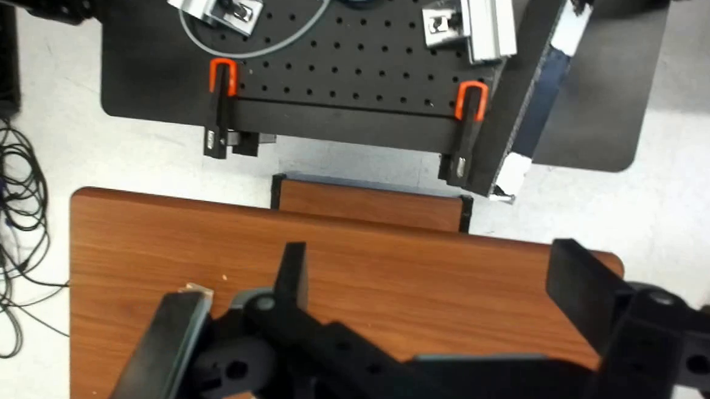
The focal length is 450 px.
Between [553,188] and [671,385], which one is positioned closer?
[671,385]

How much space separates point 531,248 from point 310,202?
82.9 cm

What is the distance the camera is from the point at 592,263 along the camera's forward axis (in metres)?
0.14

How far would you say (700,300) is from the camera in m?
1.20

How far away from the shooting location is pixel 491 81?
470 mm

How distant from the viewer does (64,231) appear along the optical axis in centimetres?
159.3

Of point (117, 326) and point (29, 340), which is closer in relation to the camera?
point (117, 326)

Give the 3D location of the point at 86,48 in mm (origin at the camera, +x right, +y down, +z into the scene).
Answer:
(-884, -496, 1486)

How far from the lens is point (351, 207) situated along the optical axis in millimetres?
1197

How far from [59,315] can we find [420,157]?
144.3cm

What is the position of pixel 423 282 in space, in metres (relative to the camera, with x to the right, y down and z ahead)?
(0.072, 0.087, 0.467)

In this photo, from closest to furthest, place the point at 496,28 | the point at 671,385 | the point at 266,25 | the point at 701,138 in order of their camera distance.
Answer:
the point at 671,385
the point at 496,28
the point at 266,25
the point at 701,138

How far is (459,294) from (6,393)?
206.8 centimetres

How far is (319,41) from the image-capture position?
1.613ft

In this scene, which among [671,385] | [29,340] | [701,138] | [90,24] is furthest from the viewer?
[29,340]

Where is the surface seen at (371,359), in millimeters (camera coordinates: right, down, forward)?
(3, 31, 86)

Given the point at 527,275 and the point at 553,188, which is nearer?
the point at 527,275

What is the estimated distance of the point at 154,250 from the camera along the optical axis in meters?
0.51

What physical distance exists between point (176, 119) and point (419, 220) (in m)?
0.75

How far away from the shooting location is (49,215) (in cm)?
159.3

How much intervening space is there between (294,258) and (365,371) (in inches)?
2.48

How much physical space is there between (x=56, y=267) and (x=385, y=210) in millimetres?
1263

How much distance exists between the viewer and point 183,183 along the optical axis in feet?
4.87
